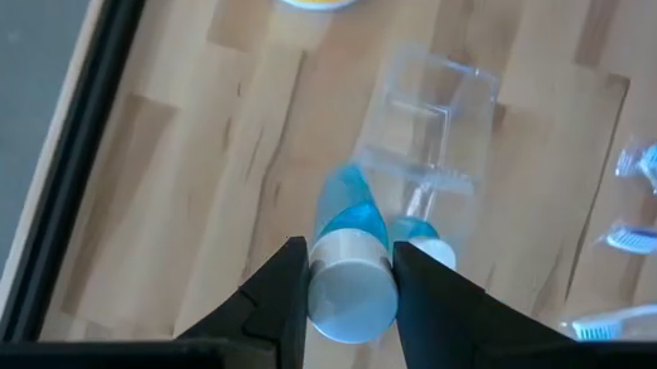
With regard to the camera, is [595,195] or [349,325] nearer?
[349,325]

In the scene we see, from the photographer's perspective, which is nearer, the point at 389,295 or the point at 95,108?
the point at 389,295

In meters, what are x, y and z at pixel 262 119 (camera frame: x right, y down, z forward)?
(-0.053, -0.052, 0.324)

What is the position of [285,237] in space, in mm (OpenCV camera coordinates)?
(-34, 41, 314)

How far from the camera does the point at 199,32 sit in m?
0.326

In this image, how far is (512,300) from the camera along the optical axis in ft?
1.025

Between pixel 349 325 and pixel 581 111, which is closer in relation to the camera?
pixel 349 325

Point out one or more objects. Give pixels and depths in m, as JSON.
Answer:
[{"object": "holder", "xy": [430, 126], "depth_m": 0.321}, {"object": "teal tube", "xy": [348, 256], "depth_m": 0.092}]

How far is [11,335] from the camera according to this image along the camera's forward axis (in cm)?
30.8

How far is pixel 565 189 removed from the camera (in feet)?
1.037

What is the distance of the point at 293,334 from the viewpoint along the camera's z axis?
73mm

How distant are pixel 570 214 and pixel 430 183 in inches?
4.27

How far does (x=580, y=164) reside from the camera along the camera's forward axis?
1.035ft

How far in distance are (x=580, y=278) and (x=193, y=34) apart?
0.357 m

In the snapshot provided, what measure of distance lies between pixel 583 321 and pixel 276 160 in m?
0.262

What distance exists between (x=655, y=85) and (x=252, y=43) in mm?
303

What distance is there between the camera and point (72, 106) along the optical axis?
0.978 ft

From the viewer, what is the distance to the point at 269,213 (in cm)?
31.7
